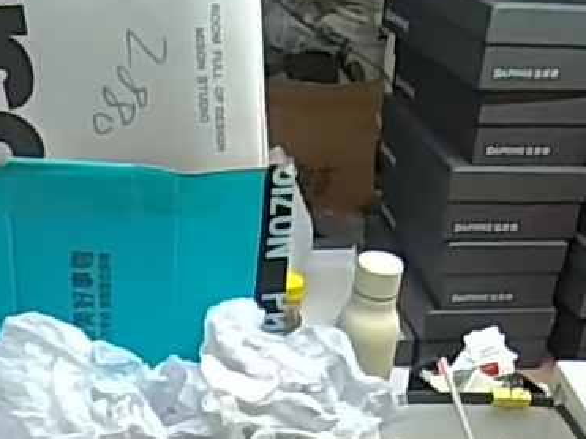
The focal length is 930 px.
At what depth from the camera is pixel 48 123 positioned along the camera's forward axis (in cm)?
79.5

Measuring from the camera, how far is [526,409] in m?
0.976

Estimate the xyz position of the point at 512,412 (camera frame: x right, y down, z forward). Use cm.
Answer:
(24.0, 21.1, 99.2)

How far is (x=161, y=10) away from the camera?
765mm

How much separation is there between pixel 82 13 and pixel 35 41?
45 mm

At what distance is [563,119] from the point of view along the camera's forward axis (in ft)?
3.502

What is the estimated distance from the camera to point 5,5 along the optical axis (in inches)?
29.60

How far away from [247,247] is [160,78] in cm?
17.4

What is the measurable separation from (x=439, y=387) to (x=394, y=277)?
194mm

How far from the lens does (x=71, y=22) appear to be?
2.503ft

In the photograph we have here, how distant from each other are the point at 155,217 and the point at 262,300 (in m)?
0.140

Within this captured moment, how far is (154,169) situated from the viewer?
80.2 centimetres

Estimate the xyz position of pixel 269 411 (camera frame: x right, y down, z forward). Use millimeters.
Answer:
(-20, 166, 790)

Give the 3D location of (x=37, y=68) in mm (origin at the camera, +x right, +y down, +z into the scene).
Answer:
(-207, -121, 775)

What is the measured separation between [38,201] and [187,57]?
0.181 meters

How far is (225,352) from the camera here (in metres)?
0.789

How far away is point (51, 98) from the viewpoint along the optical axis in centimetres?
78.7
